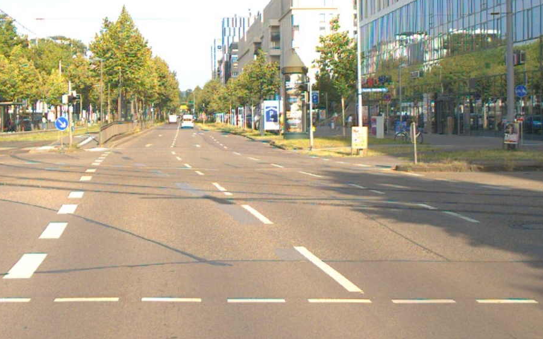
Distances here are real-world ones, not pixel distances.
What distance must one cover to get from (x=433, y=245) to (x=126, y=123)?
6522cm

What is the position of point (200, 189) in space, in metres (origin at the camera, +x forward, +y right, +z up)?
(19.67, -1.43, -0.38)

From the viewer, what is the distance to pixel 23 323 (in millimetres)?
6973

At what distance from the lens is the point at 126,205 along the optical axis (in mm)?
16033

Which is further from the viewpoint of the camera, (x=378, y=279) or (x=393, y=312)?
(x=378, y=279)

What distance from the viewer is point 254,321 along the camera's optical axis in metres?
7.29

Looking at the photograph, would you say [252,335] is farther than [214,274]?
No

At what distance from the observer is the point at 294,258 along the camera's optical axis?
34.0 feet

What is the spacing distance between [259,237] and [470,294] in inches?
157

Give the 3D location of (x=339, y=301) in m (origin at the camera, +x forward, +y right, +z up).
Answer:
(8.06, 0.55, -1.03)

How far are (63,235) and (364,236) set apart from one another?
371cm

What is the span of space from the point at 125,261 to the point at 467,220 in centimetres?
588

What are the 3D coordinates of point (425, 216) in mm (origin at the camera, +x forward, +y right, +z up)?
(14455, 2235, -645)

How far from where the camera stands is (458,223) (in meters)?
13.6

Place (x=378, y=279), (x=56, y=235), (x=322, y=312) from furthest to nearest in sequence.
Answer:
(x=56, y=235) → (x=378, y=279) → (x=322, y=312)

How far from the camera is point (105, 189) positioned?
771 inches

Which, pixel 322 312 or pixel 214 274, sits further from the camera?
pixel 214 274

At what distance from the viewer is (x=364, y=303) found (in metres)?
7.97

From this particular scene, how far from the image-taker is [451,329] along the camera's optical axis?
7.14m

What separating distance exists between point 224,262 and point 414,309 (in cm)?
274

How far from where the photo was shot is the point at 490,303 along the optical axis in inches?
322

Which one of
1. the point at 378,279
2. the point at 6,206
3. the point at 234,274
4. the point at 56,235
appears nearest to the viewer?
the point at 378,279

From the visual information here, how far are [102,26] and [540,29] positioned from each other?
28258 millimetres
